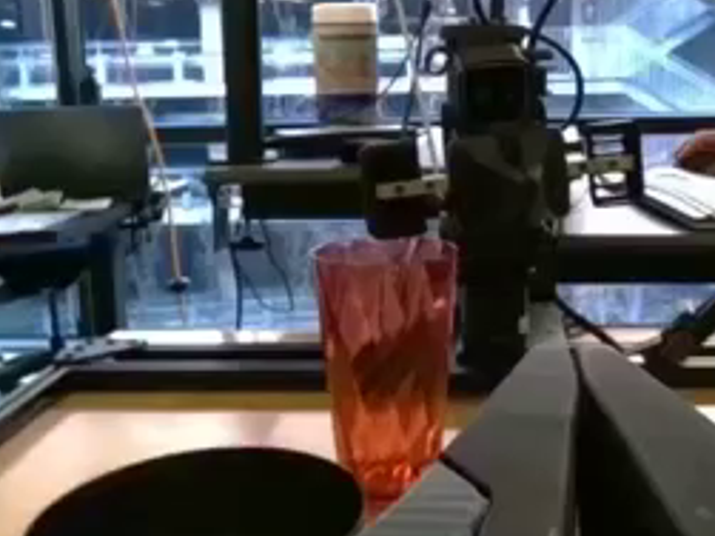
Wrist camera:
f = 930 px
please estimate depth for the point at (334, 283)
Options: 0.222 metres | 0.348 metres | 0.546 metres | 0.856 metres
-> 0.546 metres
In terms of distance from the camera, by what margin does the point at (585, 12) exceed the point at (297, 215)?
Options: 1.272 metres | 3.378 metres | 2.073 metres
-> 2.073 metres
What's the distance to the point at (246, 18) from the camera position?
Options: 1.152 metres | 0.703 metres | 0.429 metres
-> 1.152 metres
From the camera, how far is the point at (84, 212)?
Options: 2.099 metres | 6.773 metres | 4.583 metres | 3.101 metres
-> 2.099 metres
The point at (497, 357) and the point at (243, 503): which is further from the camera?
Options: the point at (497, 357) | the point at (243, 503)
-> the point at (497, 357)
